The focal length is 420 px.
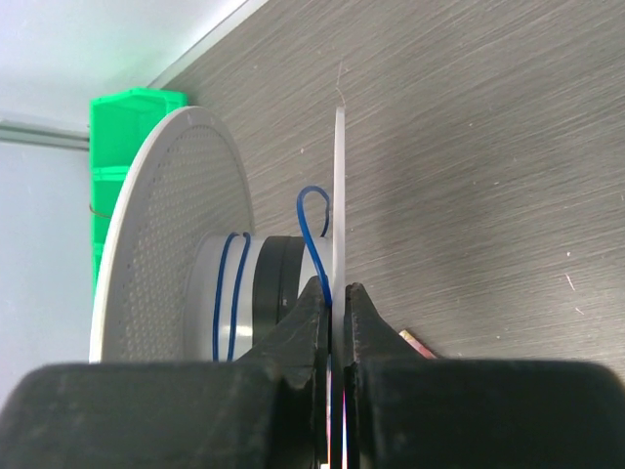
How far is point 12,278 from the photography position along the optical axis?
75.8 centimetres

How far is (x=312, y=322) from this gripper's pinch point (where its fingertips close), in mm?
48

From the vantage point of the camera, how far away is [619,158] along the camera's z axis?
330 mm

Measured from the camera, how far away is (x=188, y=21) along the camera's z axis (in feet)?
2.08

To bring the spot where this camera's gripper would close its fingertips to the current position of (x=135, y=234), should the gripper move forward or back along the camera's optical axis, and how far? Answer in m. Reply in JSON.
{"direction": "back", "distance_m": 0.018}

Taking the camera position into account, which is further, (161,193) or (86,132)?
(86,132)

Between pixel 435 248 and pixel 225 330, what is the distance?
31.6 centimetres

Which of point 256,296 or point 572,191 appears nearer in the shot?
point 256,296

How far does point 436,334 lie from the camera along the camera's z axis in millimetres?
438

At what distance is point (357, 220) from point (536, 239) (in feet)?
0.64

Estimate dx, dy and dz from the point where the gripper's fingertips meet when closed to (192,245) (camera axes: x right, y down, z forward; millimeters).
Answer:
(-56, -15, 21)

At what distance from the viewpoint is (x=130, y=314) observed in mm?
127

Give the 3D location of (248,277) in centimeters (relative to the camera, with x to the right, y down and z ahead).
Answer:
(-2.5, 1.7, 16.9)

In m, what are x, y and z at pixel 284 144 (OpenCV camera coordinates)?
(-0.035, -0.118, 0.560)

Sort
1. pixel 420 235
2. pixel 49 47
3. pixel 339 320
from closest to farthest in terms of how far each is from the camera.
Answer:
pixel 339 320
pixel 420 235
pixel 49 47

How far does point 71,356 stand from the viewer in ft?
2.60

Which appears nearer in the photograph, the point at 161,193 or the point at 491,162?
the point at 161,193

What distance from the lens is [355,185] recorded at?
494 millimetres

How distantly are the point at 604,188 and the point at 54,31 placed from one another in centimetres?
69.5

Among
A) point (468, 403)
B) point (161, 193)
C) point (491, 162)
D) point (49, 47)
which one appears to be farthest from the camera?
point (49, 47)

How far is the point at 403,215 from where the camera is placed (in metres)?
0.46

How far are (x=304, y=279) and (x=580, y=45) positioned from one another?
34.5cm

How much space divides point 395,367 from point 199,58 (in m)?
0.71

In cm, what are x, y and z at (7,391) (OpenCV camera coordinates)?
(-48.9, 25.3, 71.3)

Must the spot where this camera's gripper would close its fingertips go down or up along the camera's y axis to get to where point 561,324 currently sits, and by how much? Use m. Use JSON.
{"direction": "down", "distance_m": 0.062}

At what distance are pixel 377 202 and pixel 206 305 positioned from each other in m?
0.34

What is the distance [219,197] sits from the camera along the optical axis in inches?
7.76
